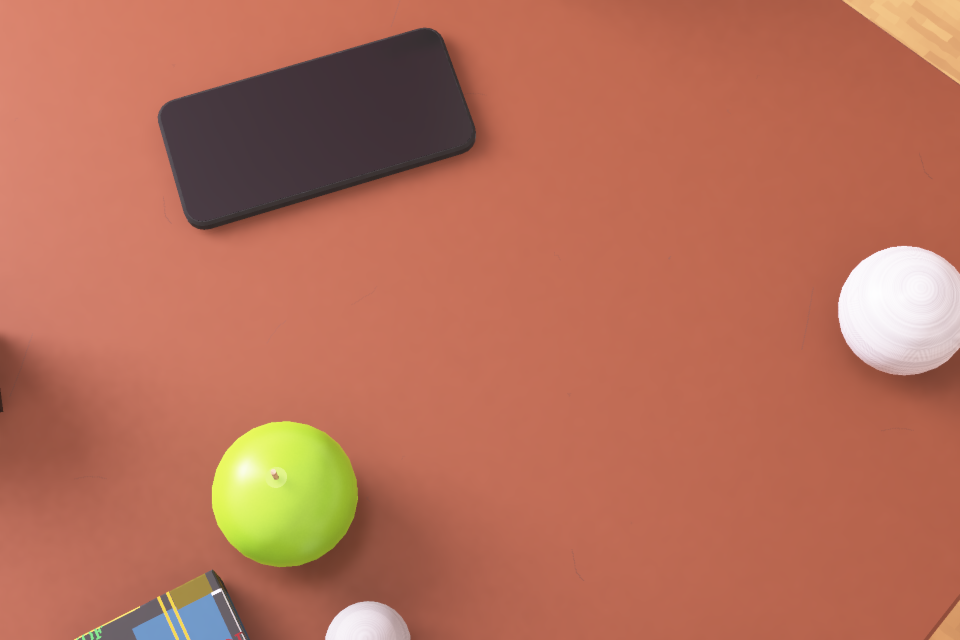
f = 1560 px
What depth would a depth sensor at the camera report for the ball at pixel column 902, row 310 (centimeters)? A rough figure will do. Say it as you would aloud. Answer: Seventy-three centimetres.
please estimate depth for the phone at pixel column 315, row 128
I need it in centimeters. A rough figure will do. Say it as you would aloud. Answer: Eighty-two centimetres.
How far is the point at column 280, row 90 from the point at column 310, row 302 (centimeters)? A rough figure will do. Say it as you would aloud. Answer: Twelve centimetres.
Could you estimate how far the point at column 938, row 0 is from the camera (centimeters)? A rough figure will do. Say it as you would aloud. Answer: One hundred eighty-seven centimetres.
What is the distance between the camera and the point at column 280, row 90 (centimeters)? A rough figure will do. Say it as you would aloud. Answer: Eighty-three centimetres.
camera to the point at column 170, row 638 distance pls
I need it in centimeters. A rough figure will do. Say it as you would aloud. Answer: Seventy-one centimetres.
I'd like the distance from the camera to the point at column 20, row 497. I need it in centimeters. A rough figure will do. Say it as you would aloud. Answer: Seventy-six centimetres.
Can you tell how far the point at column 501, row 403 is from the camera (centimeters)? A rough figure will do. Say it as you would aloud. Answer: Seventy-eight centimetres.
